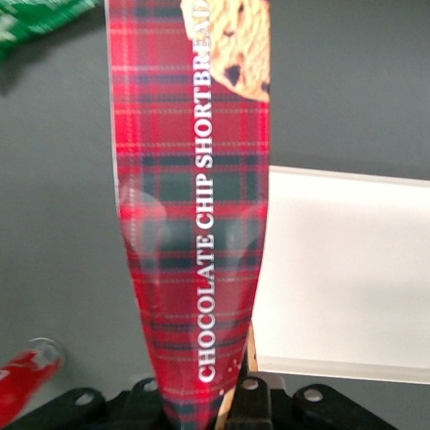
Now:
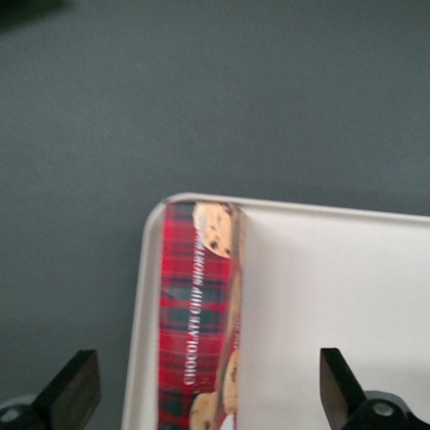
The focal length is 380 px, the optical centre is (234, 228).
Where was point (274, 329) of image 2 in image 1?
[266, 246]
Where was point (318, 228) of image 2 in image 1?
[293, 187]
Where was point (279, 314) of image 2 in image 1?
[269, 237]
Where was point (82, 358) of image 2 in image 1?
on the gripper
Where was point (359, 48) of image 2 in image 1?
[321, 72]
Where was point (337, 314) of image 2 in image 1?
[303, 237]
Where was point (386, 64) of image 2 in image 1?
[338, 83]
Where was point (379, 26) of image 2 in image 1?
[334, 58]
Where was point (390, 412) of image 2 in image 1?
on the gripper
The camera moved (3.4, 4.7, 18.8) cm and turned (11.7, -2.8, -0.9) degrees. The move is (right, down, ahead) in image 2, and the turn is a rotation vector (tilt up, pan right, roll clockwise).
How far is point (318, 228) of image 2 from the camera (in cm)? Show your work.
Match in image 1: (293, 187)
Lens distortion: small
Corrected for the turn = (293, 187) rotated by (-11.7, 2.8, 0.9) degrees = (312, 266)
Shift in y = 266 - 228 = 38 px
Pixels from centre = 266 - 228 = 38 px
Depth = (focal length * move down - pixels from centre * move ahead) / shift = (380 * 4.7 - 38 * 18.8) / 38 = (1786 - 714.4) / 38 = 1071.6 / 38 = 28.2 cm
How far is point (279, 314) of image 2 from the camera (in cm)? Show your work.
Match in image 1: (269, 237)
Lens distortion: small
Corrected for the turn = (269, 237) rotated by (-11.7, 2.8, 0.9) degrees = (288, 317)
Shift in x = 288 - 279 = 9 px, too small to triangulate
Estimated depth ≈ 27.9 cm
